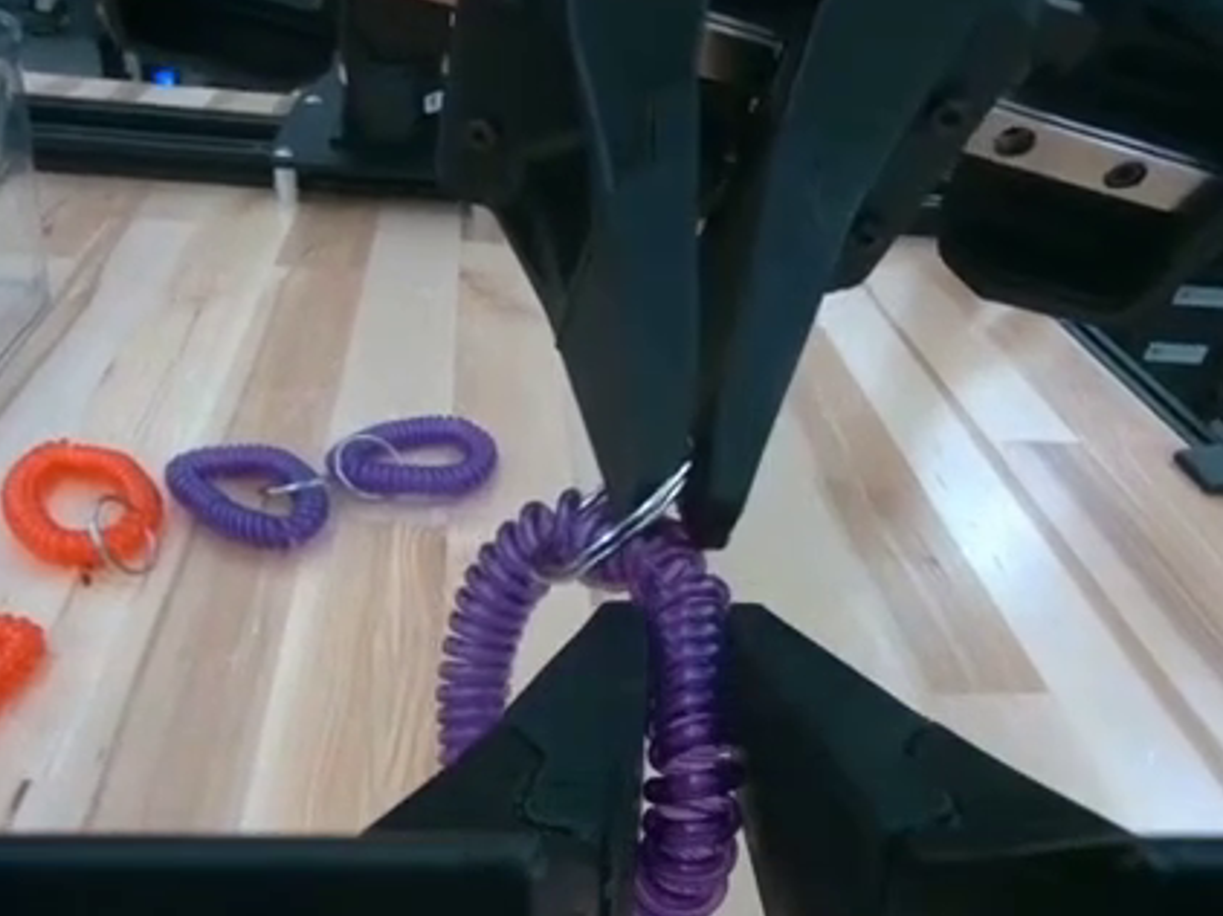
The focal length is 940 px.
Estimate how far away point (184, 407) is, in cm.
35.4
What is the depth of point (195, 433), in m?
0.342
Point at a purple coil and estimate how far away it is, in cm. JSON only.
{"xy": [270, 531], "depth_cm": 29.3}
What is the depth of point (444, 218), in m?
0.537
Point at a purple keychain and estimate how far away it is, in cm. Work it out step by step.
Pixel: (369, 468)
Endpoints: (187, 507), (497, 463)
Apparent size = √((497 - 187)² + (507 - 463)²) = 313 px
Physical size ≈ 10.3 cm
Distance from the camera = focal length · physical size / apparent size = 940 · 10.3 / 313 = 30.9 cm
